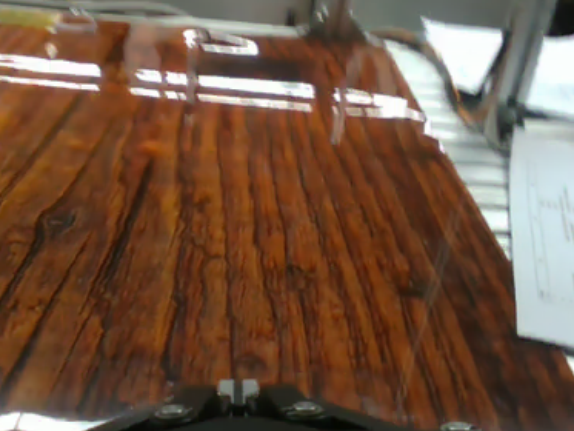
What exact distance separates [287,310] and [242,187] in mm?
154

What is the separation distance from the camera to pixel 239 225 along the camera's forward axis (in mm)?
504

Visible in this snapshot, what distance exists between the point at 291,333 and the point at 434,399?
0.087m

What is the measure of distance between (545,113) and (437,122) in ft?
0.439

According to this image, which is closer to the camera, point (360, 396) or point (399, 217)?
point (360, 396)

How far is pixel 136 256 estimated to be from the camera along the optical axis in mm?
458

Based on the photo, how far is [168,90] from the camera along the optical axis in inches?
28.01

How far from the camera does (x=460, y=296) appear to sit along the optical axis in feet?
1.521

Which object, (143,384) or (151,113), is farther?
(151,113)

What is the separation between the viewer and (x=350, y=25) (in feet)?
3.091

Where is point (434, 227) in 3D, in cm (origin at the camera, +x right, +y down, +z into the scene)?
(11.2, 0.9, 53.6)

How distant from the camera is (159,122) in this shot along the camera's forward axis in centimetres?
64.2

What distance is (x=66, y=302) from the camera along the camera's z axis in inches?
16.16

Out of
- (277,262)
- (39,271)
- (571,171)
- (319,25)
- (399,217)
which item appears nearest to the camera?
(39,271)

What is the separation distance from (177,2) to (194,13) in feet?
0.221

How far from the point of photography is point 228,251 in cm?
47.4

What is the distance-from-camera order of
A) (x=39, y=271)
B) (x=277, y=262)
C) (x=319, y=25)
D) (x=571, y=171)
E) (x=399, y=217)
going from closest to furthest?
(x=39, y=271) < (x=277, y=262) < (x=399, y=217) < (x=571, y=171) < (x=319, y=25)

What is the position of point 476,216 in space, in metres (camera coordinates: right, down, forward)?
(0.149, 0.000, 0.558)

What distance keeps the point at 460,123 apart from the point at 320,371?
416mm

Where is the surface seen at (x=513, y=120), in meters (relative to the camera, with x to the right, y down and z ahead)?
(0.220, -0.092, 0.689)

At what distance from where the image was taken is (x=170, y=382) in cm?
36.7

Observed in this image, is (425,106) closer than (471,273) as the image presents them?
No

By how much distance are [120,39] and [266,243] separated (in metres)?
0.452
